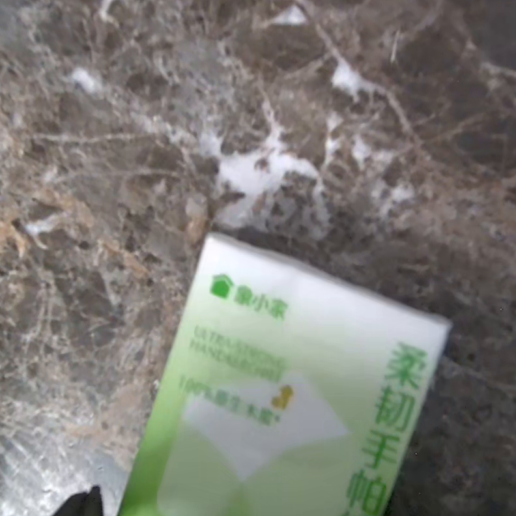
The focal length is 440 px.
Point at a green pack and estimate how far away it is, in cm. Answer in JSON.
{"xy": [299, 371], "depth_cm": 8.0}
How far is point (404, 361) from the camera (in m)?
0.079
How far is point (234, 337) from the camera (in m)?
0.082
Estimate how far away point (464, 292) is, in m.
0.115
